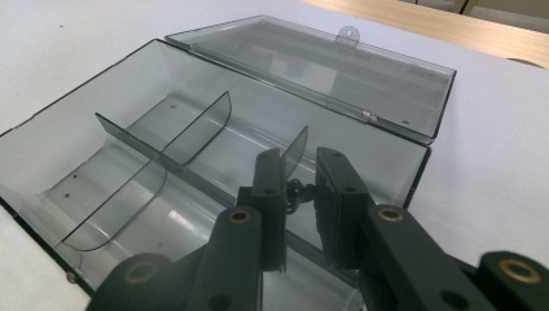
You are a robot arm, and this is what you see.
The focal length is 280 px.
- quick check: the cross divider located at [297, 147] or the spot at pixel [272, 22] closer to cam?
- The cross divider located at [297, 147], it seems.
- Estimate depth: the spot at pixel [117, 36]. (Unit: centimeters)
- Somewhere near 27.4 cm.
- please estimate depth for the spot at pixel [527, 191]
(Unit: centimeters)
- Its depth is about 15.9 cm.
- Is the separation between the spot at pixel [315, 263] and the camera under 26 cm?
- yes
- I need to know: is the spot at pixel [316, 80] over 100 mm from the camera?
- yes
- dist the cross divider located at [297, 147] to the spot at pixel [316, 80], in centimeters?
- approx 8.5 cm
